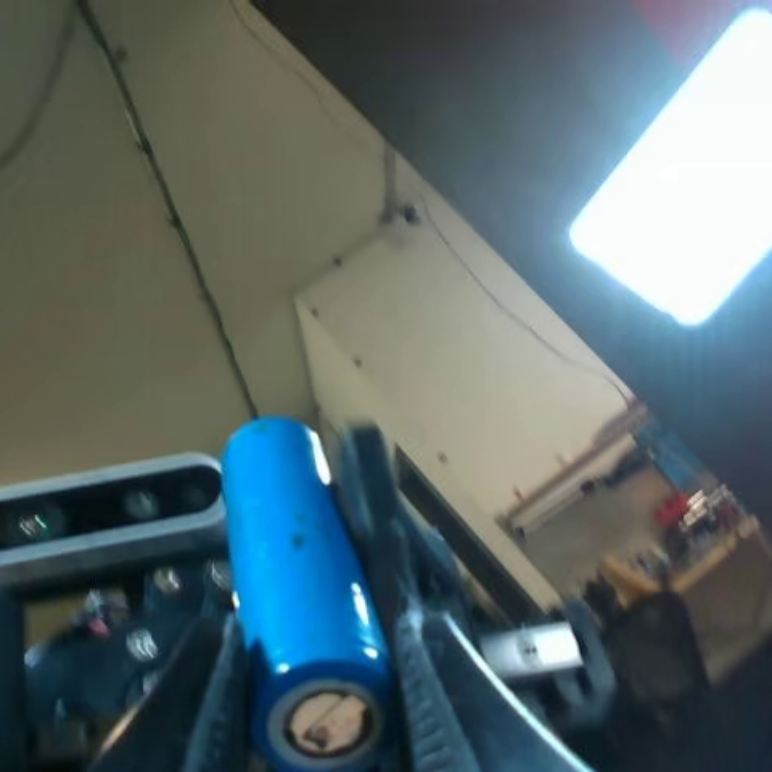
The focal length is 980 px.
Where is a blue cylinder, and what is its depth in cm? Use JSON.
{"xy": [319, 655], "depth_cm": 9.7}
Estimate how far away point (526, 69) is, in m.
1.54
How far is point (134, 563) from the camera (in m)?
0.26
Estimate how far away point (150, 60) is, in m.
2.61
